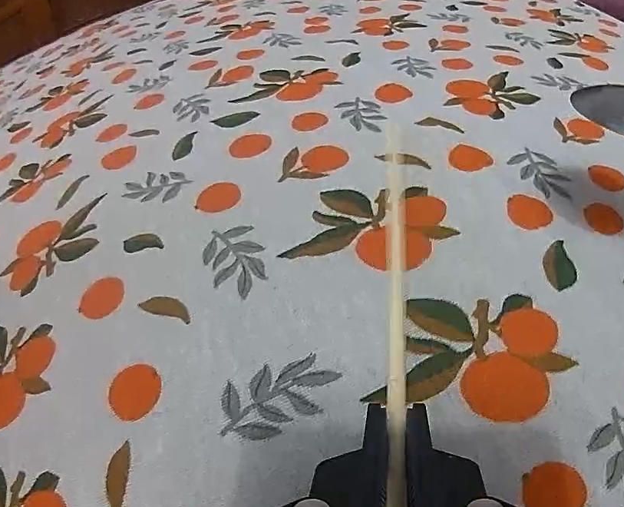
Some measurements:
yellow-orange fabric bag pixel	No yellow-orange fabric bag visible
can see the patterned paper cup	False
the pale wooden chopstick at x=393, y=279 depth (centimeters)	16.4
